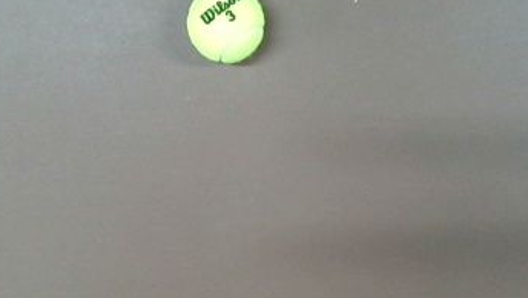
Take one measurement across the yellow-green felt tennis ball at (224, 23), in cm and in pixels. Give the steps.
Physical span ≈ 6.9 cm
Opposite edges: (186, 23), (264, 23)
Span in the image = 264 - 186 = 78 px
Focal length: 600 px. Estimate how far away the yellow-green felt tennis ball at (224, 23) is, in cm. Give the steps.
Distance from the camera = focal length × physical span / span in the image = 600 × 6.9 / 78 = 53.1 cm
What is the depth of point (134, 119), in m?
0.593
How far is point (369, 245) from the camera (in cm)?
62.3
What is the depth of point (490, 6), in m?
0.556
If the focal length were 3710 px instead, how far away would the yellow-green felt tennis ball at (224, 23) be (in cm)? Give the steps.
Distance from the camera = focal length × physical span / span in the image = 3710 × 6.9 / 78 = 328.2 cm
